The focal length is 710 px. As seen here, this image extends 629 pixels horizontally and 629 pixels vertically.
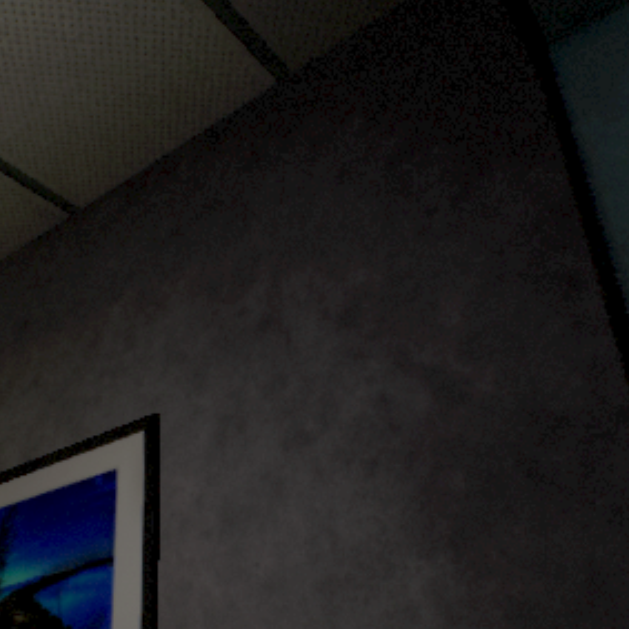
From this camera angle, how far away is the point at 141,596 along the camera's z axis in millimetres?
1820

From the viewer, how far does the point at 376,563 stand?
1502 millimetres

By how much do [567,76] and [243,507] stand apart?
1314 mm

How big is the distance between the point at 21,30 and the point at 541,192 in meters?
1.52

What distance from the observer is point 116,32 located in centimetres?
215

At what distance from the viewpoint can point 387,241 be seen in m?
1.85

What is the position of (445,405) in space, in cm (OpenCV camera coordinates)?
(28, 21, 157)

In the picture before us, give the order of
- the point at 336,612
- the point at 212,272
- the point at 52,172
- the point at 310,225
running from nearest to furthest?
the point at 336,612 < the point at 310,225 < the point at 212,272 < the point at 52,172

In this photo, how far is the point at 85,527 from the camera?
2047 millimetres

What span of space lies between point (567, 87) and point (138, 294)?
182cm

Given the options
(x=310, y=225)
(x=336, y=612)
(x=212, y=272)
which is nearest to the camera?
(x=336, y=612)

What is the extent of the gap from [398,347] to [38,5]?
1390 millimetres

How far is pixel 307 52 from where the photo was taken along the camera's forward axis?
2.28 m

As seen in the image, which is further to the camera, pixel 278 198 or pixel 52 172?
pixel 52 172

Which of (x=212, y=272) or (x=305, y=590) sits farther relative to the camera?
(x=212, y=272)

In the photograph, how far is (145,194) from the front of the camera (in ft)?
8.39

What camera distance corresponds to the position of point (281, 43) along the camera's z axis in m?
2.24

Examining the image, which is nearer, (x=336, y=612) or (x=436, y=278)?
(x=336, y=612)

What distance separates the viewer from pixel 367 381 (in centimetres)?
171

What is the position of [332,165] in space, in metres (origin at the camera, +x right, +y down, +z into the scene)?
(0.04, -0.41, 2.07)

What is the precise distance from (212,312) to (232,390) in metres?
0.28

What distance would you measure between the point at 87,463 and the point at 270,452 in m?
0.71

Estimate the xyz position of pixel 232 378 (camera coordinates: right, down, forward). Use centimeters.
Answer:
(-23, 19, 196)
